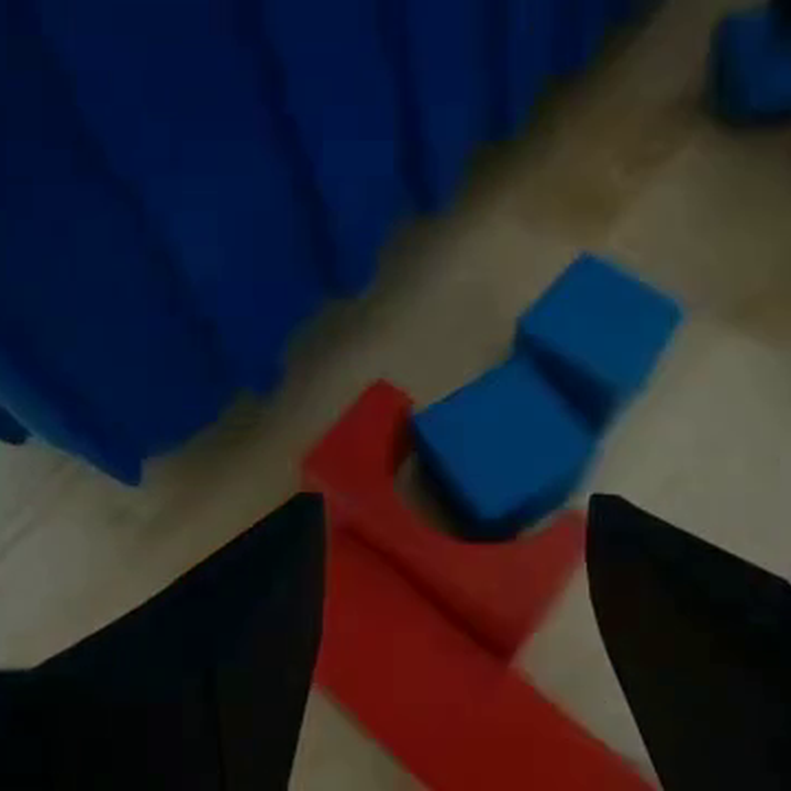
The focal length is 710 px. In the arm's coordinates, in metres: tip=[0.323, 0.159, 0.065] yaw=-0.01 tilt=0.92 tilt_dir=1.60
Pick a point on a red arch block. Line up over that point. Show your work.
Red arch block: at (405, 561)
Where the gripper would land: (460, 595)
Error right in the image ~ -0.010 m
Error up in the image ~ 0.007 m
Image right, in the arm's axes = (cos(yaw), sin(yaw)) = (cos(-0.01), sin(-0.01)) = (1.000, -0.010)
Image up, in the arm's axes = (-sin(yaw), cos(yaw)) = (0.010, 1.000)
Move = error right * image right + error up * image up = -0.010 * (1.000, -0.010) + 0.007 * (0.010, 1.000) = (-0.010, 0.007) m
Target = tip + move = (0.323, 0.159) + (-0.010, 0.007) = (0.313, 0.166) m
Length of the move = sqrt((-0.010)**2 + 0.007**2) = 0.012 m
Lined up before the move (within 0.02 m)? 0.012 < 0.02, so yes
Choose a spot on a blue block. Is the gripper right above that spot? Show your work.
Blue block: at (504, 451)
Where the gripper would land: (460, 595)
Error right in the image ~ 0.011 m
Error up in the image ~ 0.029 m
Image right, in the arm's axes = (cos(yaw), sin(yaw)) = (cos(-0.01), sin(-0.01)) = (1.000, -0.010)
Image up, in the arm's axes = (-sin(yaw), cos(yaw)) = (0.010, 1.000)
Move = error right * image right + error up * image up = 0.011 * (1.000, -0.010) + 0.029 * (0.010, 1.000) = (0.011, 0.029) m
Target = tip + move = (0.323, 0.159) + (0.011, 0.029) = (0.334, 0.188) m
Length of the move = sqrt(0.011**2 + 0.029**2) = 0.031 m
Lined up (within 0.02 m)? 0.031 >= 0.02, so no
